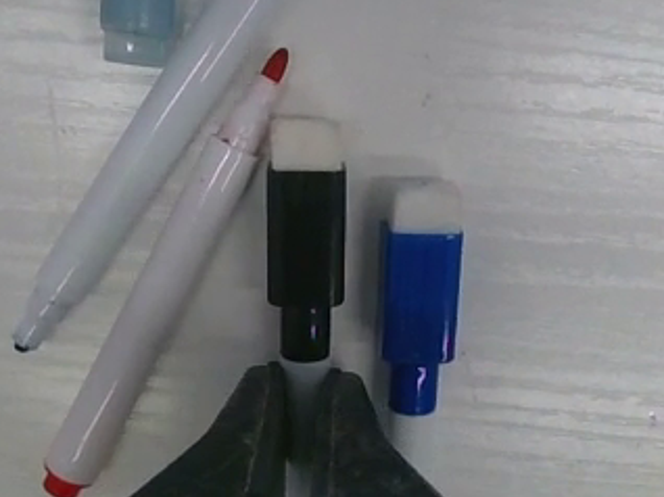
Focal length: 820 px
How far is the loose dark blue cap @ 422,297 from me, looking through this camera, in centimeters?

13.5 centimeters

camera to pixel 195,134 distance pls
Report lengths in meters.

0.137 meters

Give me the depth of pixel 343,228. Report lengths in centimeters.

13.5 centimeters

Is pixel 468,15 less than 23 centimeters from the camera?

yes

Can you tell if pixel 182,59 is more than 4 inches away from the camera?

yes

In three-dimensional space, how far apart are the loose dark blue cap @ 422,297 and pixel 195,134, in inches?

1.8 inches

